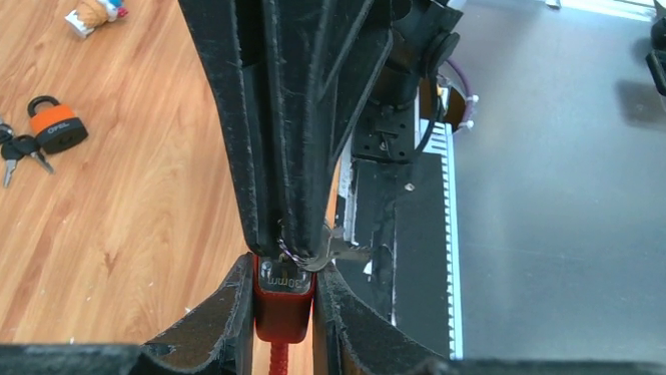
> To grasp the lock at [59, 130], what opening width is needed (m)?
A gripper closing on the lock at [59, 130] needs an opening of about 0.041m.
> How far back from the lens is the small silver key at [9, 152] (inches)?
From the lens, the small silver key at [9, 152] is about 17.0in away.
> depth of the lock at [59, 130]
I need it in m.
Along the camera's viewing axis, the lock at [59, 130] is 0.426m out.
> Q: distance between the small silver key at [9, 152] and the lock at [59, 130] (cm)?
The distance from the small silver key at [9, 152] to the lock at [59, 130] is 5.8cm.
